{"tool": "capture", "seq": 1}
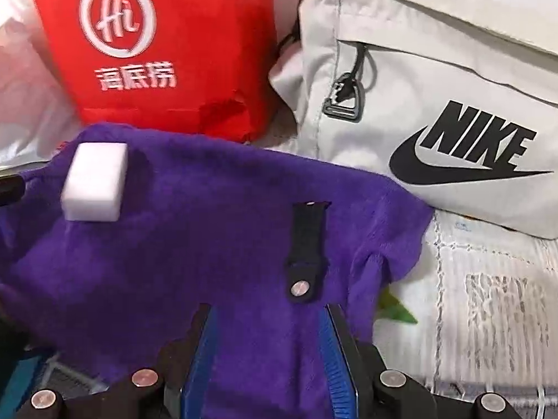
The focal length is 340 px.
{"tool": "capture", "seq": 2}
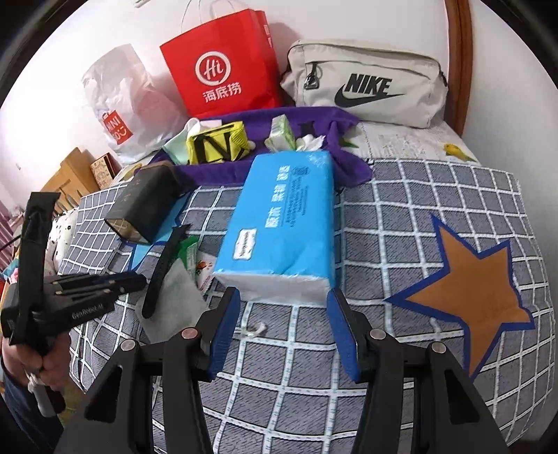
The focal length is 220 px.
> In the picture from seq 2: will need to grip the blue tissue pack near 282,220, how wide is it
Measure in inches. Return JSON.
{"result_in": 3.4}
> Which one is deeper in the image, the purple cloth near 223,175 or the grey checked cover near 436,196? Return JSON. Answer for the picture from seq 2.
{"result": "purple cloth"}
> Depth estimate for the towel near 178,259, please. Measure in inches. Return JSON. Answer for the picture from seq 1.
{"result_in": 10.2}
